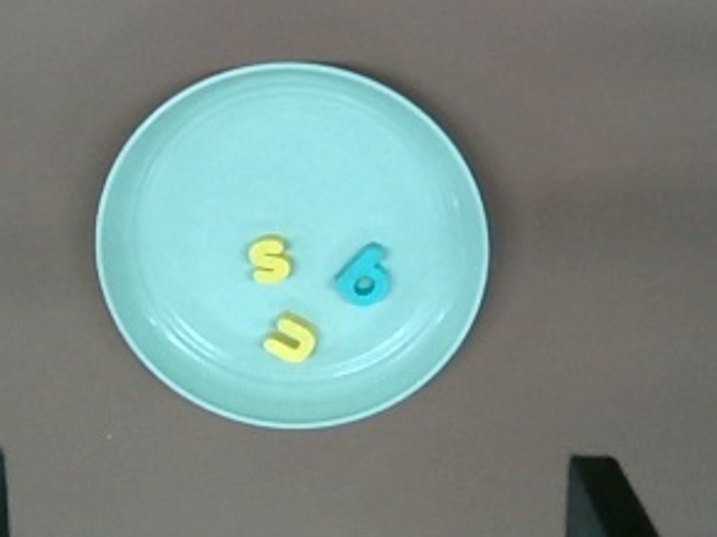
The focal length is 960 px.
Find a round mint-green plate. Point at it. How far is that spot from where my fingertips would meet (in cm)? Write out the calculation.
Where the fingertips would meet: at (295, 476), depth ≈ 16.4 cm
Round mint-green plate: at (311, 156), depth ≈ 48.7 cm
Forward = object depth - fingertip depth = 48.7 - 16.4 = 32.3 cm
Right of the fingertips ≈ -1.3 cm
Down from the fingertips ≈ -4.6 cm
Distance = √(forward² + right² + down²) = √(32.3² + (-1.3)² + (-4.6)²) = 32.7 cm
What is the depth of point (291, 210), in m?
0.495
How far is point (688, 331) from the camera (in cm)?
51.4
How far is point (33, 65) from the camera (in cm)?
48.3
